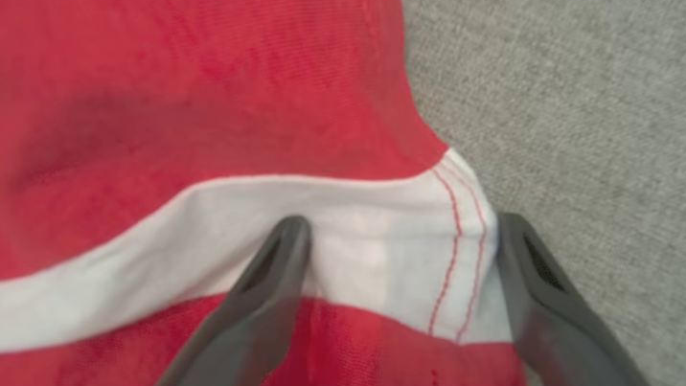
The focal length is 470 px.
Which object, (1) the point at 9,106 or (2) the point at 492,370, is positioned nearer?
(2) the point at 492,370

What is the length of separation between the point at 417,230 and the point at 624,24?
6.2 centimetres

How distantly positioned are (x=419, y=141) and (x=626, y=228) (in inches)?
1.79

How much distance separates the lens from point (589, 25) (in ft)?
0.314

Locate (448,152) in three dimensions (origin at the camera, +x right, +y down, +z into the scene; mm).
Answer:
(22, -8, 94)

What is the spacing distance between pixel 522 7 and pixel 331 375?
0.087 m

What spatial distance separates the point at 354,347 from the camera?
3.66 inches

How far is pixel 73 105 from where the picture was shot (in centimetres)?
10.6

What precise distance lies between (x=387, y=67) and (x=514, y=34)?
0.093ft

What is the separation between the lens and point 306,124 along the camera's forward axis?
98mm

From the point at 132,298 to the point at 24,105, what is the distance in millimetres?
50

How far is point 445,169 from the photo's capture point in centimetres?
9.3

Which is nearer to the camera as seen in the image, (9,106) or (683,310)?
(683,310)

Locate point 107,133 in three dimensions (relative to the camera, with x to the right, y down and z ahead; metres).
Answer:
(-0.052, -0.013, 0.108)

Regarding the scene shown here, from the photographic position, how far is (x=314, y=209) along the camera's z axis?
0.323ft

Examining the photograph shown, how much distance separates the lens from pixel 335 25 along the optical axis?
0.316 feet

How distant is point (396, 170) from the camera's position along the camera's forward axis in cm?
9.4

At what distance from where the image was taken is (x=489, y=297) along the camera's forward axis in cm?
9.0

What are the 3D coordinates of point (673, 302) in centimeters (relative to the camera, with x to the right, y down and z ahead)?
(6.6, 2.2, 8.8)
